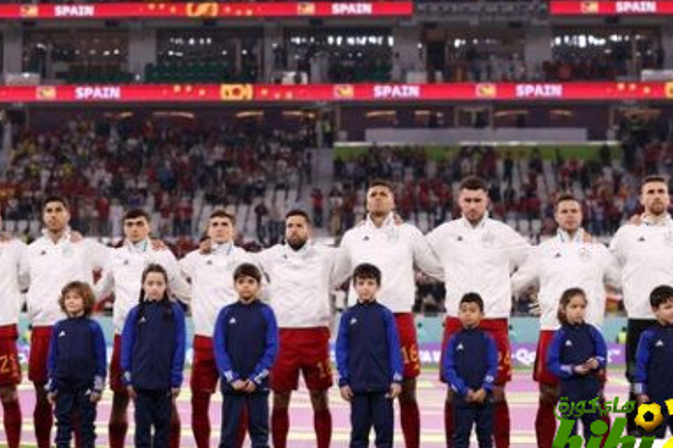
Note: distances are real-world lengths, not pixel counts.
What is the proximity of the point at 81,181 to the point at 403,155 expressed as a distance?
1042 cm

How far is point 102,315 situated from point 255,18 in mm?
18343

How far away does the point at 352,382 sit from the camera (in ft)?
46.9

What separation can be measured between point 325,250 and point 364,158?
35577 millimetres

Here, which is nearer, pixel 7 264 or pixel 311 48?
pixel 7 264

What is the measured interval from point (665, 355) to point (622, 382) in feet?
54.6

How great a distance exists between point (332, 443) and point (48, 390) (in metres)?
5.68

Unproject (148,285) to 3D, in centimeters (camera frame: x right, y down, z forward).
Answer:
(-176, 58, 1472)

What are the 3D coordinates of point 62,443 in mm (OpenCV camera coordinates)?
(-2499, 2004, 14335)

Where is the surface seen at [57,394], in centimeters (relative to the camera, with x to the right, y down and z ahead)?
(-259, 158, 1458)

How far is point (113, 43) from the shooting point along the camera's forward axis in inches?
2197

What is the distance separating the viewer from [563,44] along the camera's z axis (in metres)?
55.6

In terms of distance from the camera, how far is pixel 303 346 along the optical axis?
49.6 ft

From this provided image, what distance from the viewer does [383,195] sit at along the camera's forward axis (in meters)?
15.0

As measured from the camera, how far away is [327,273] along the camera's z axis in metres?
15.3

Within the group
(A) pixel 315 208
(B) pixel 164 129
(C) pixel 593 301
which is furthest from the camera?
(B) pixel 164 129

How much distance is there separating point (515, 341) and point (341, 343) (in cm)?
2155

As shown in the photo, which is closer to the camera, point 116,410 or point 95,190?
point 116,410

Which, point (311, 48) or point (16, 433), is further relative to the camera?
point (311, 48)

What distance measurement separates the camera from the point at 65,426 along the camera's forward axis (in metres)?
14.5

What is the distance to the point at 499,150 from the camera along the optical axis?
52521 mm

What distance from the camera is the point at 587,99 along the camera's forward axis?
169 ft

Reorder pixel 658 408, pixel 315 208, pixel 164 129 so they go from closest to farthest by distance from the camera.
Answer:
1. pixel 658 408
2. pixel 315 208
3. pixel 164 129
